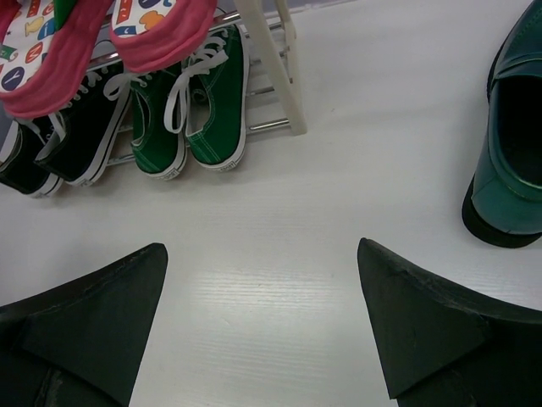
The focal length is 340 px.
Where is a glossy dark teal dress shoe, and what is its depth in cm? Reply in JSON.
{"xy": [503, 199], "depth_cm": 27.1}
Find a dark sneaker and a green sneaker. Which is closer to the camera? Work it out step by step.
Dark sneaker: at (21, 174), depth ≈ 47.3 cm
Green sneaker: at (217, 67), depth ≈ 42.0 cm
Compare the depths: 42.0 < 47.3
Closer: green sneaker
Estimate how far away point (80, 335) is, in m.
0.08
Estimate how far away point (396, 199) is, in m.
0.38
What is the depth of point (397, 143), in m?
0.40
